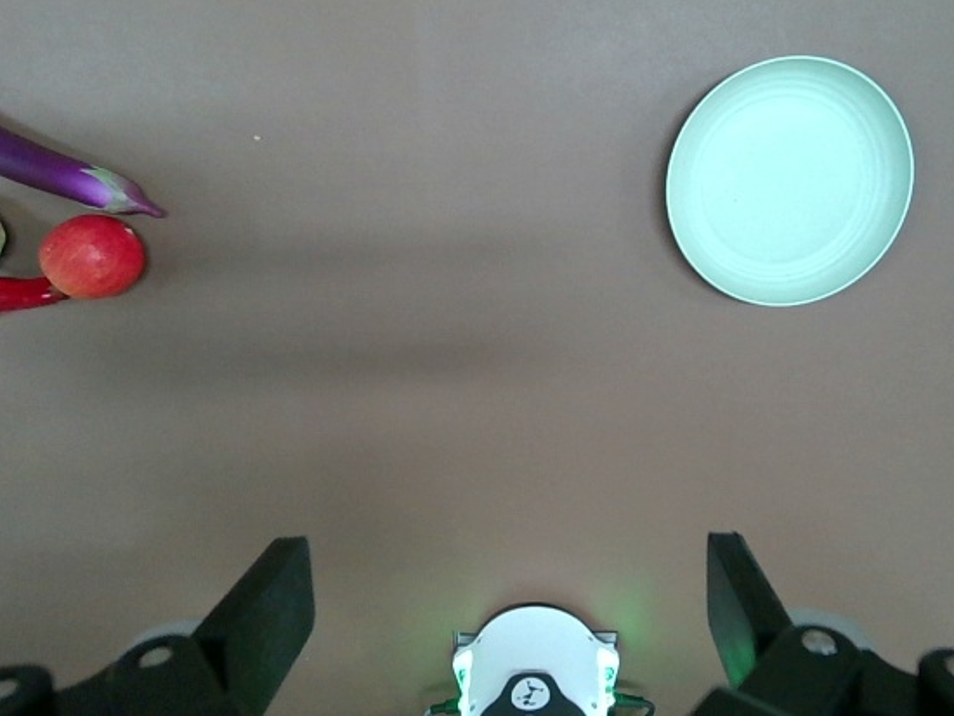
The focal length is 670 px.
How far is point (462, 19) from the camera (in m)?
0.592
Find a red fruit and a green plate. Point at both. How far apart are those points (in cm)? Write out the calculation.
Red fruit: at (92, 255), depth ≈ 58.9 cm
Green plate: at (790, 165), depth ≈ 62.0 cm
Gap in the image plane ≈ 63.3 cm
Depth gap = 62.0 - 58.9 = 3.1 cm
Distance = √(gap in the image plane² + depth gap²) = √(63.3² + 3.1²) = 63.4 cm
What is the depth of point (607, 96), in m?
0.609
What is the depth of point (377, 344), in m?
0.672
